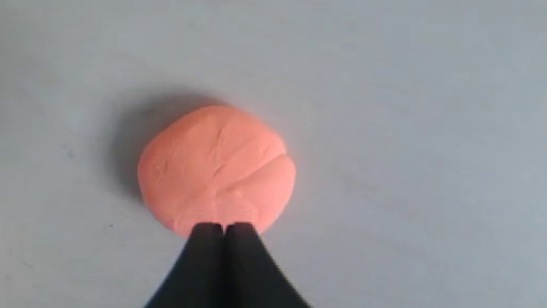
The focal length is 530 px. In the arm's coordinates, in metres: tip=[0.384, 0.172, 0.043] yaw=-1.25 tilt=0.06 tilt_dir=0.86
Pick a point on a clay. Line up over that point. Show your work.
Clay: at (219, 167)
Where the gripper would land: (227, 171)
Error right in the image ≈ -0.003 m
Error up in the image ≈ 0.001 m
Image right, in the arm's axes = (cos(yaw), sin(yaw)) = (cos(-1.25), sin(-1.25)) = (0.315, -0.949)
Image up, in the arm's axes = (-sin(yaw), cos(yaw)) = (0.949, 0.315)
Move = error right × image right + error up × image up = -0.003 × (0.315, -0.949) + 0.001 × (0.949, 0.315) = (0.000, 0.003) m
New position = tip + move = (0.384, 0.172) + (0.000, 0.003) = (0.384, 0.175) m
Distance to move = √(0.000² + 0.003²) = 0.003 m
Lined up to begin with (within 0.02 m)? 0.003 < 0.02, so yes
